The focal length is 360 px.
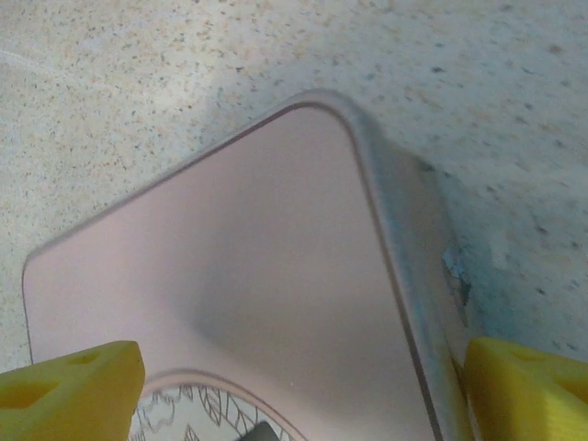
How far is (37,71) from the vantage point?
1.131ft

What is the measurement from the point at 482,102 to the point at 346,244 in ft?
0.298

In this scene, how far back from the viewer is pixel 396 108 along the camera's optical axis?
0.157 metres

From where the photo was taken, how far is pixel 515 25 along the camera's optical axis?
0.437 ft

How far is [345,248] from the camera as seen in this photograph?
0.313ft

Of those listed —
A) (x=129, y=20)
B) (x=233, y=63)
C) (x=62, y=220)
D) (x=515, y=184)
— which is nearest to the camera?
(x=515, y=184)

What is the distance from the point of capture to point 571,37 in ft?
0.408

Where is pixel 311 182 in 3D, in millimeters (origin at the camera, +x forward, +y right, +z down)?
(102, 5, -12)

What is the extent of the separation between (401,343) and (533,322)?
7.6 cm

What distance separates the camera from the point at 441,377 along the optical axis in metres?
0.084

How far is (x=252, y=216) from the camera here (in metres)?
0.112

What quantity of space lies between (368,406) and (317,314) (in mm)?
26

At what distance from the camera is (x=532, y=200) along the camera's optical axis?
0.131 meters

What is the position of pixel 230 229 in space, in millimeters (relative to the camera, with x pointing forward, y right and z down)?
(116, -21, 2)

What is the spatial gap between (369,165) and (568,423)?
64mm

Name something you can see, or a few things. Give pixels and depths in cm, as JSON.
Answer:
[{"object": "lid", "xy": [257, 257], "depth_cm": 11.0}, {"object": "bluish scuff", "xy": [457, 268], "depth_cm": 13.7}]

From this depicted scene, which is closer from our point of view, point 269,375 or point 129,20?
point 269,375

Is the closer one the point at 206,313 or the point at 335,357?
the point at 335,357
